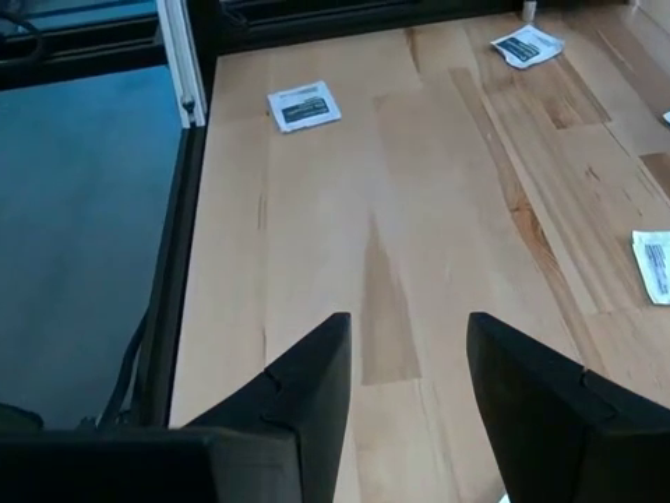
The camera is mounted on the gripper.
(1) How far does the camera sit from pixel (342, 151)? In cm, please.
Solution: 34.2 cm
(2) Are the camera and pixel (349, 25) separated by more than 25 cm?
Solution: Yes
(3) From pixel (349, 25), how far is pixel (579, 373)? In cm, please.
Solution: 43.5 cm
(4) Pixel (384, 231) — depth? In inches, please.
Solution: 11.4 in
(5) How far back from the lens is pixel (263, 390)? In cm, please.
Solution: 6.8 cm
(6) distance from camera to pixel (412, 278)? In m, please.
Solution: 0.266 m
